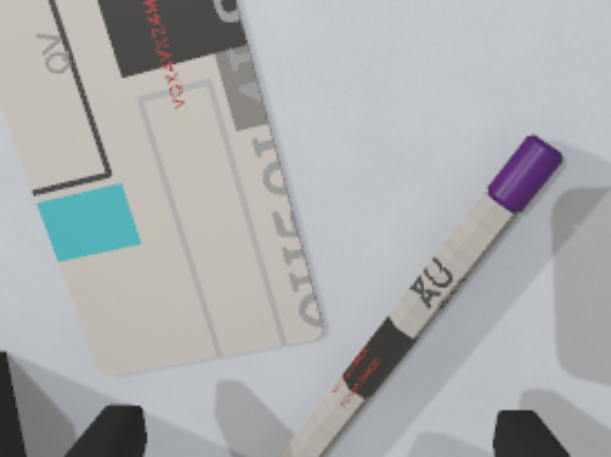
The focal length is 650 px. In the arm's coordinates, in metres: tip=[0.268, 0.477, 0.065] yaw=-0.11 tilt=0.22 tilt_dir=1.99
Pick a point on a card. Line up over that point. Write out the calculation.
Card: pixel (150, 152)
Going straight down, the gripper lands at: (333, 358)
Offset right in the picture: about -0.039 m
Offset up in the picture: about 0.044 m
Picture right, in the arm's axes = (cos(yaw), sin(yaw)) = (cos(-0.11), sin(-0.11)) = (0.994, -0.110)
Picture up, in the arm's axes = (-sin(yaw), cos(yaw)) = (0.110, 0.994)
Move = offset right * picture right + offset up * picture up = -0.039 * (0.994, -0.110) + 0.044 * (0.110, 0.994) = (-0.034, 0.048) m
Target = tip + move = (0.268, 0.477) + (-0.034, 0.048) = (0.234, 0.525) m
Distance to move = sqrt((-0.034)^2 + 0.048^2) = 0.059 m
Lined up to begin with (within 0.02 m)? 0.059 >= 0.02, so no
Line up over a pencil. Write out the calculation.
Pencil: pixel (380, 355)
Going straight down, the gripper lands at: (333, 358)
Offset right in the picture: about 0.010 m
Offset up in the picture: about 0.005 m
Picture right, in the arm's axes = (cos(yaw), sin(yaw)) = (cos(-0.11), sin(-0.11)) = (0.994, -0.110)
Picture up, in the arm's axes = (-sin(yaw), cos(yaw)) = (0.110, 0.994)
Move = offset right * picture right + offset up * picture up = 0.010 * (0.994, -0.110) + 0.005 * (0.110, 0.994) = (0.010, 0.004) m
Target = tip + move = (0.268, 0.477) + (0.010, 0.004) = (0.278, 0.481) m
Distance to move = sqrt(0.010^2 + 0.004^2) = 0.011 m
Lined up to begin with (within 0.02 m)? 0.011 < 0.02, so yes
